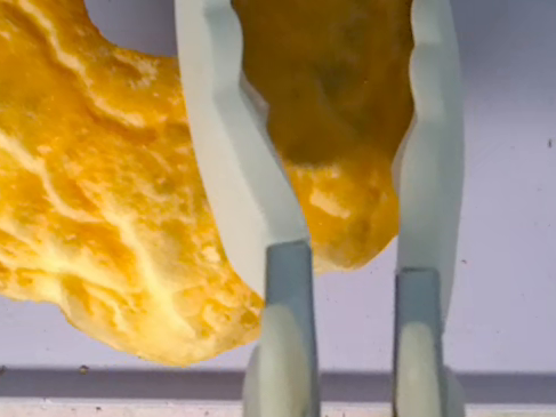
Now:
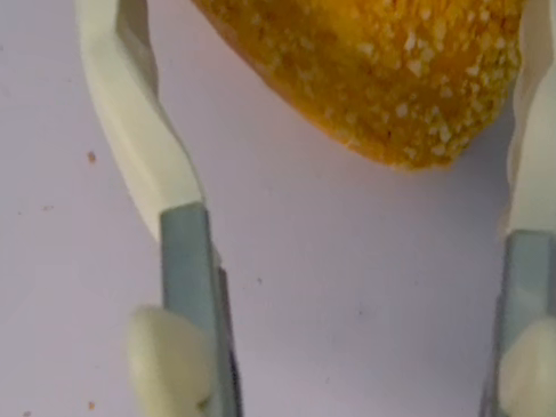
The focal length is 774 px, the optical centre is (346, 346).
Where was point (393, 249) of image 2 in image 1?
out of view
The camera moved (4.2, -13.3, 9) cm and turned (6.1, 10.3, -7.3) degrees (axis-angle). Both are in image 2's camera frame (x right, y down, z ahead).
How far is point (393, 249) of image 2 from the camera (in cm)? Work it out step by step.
Same point in image 1: out of view, so can't triangulate
Estimated depth ≈ 18.1 cm
